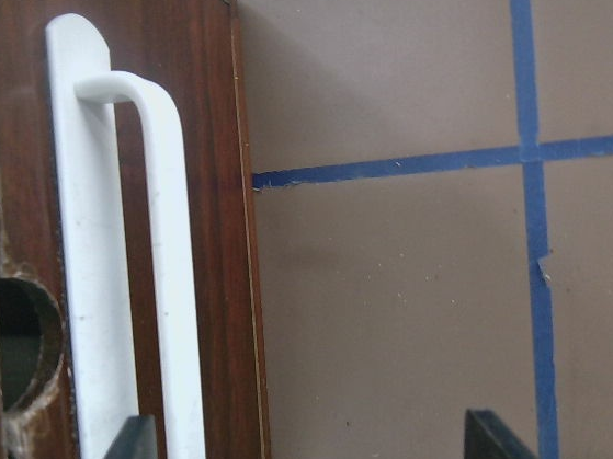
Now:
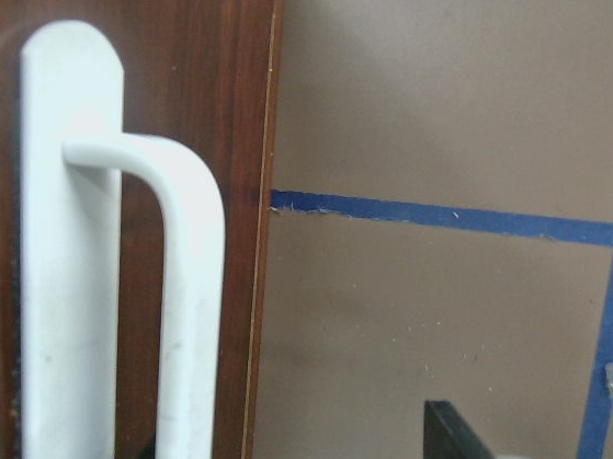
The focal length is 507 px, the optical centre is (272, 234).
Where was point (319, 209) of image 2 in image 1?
[292, 182]
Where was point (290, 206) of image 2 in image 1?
[268, 184]
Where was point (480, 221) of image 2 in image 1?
[417, 165]
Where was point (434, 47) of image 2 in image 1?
[357, 40]
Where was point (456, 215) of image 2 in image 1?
[399, 164]
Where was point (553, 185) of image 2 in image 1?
[466, 125]
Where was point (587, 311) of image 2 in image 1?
[513, 219]
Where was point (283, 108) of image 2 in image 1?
[251, 108]
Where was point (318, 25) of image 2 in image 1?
[268, 40]
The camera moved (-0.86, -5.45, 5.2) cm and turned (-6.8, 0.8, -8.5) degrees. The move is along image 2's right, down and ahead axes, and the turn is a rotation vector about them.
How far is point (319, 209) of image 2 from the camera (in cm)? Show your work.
Match in image 1: (292, 182)
Lens distortion: small
With the camera's turn undone = (292, 182) rotated by (6.8, -0.8, 8.5) degrees = (297, 124)
Disparity in y = 124 - 209 = -85 px
Pixels from centre = 124 - 234 = -110 px
Depth = (focal length * move down - pixels from centre * move ahead) / disparity = (507 * (-5.45) - (-110) * 5.2) / (-85) = (-2763.15 - (-572)) / (-85) = -2191.15 / (-85) = 25.8 cm
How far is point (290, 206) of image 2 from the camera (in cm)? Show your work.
Match in image 1: (268, 184)
Lens distortion: small
With the camera's turn undone = (268, 184) rotated by (6.8, -0.8, 8.5) degrees = (273, 122)
Disparity in y = 122 - 206 = -84 px
Pixels from centre = 122 - 234 = -112 px
Depth = (focal length * move down - pixels from centre * move ahead) / disparity = (507 * (-5.45) - (-112) * 5.2) / (-84) = (-2763.15 - (-582.4)) / (-84) = -2180.75 / (-84) = 26.0 cm
